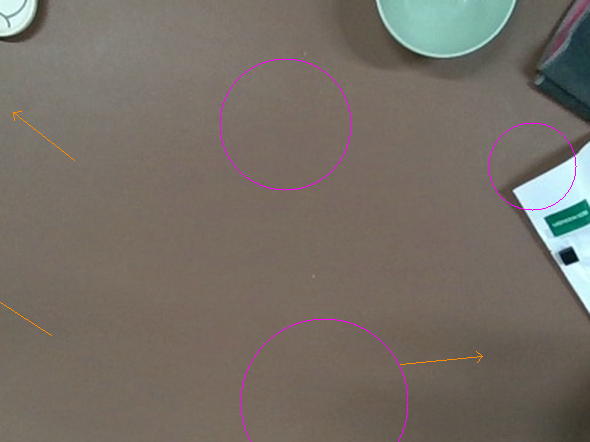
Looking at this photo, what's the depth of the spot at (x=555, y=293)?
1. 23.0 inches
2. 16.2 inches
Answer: 1. 23.0 inches
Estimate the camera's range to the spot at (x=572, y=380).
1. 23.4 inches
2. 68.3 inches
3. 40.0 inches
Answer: 1. 23.4 inches
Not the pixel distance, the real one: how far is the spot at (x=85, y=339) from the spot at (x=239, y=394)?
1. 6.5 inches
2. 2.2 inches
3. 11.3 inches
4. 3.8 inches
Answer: 1. 6.5 inches
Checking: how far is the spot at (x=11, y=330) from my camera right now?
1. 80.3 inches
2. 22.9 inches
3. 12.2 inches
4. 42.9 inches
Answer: 2. 22.9 inches
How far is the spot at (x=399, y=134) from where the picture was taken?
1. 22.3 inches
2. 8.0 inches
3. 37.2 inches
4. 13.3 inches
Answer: 1. 22.3 inches
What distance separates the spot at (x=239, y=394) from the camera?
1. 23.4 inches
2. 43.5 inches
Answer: 1. 23.4 inches
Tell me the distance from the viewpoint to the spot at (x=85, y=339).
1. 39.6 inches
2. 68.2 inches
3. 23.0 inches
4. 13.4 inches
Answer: 3. 23.0 inches
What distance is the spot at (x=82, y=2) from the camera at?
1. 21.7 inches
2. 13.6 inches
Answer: 1. 21.7 inches
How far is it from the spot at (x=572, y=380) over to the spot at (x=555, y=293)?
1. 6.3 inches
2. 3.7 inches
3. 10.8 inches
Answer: 2. 3.7 inches
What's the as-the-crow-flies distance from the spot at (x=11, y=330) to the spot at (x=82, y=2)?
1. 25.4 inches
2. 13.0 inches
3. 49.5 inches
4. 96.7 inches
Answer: 2. 13.0 inches
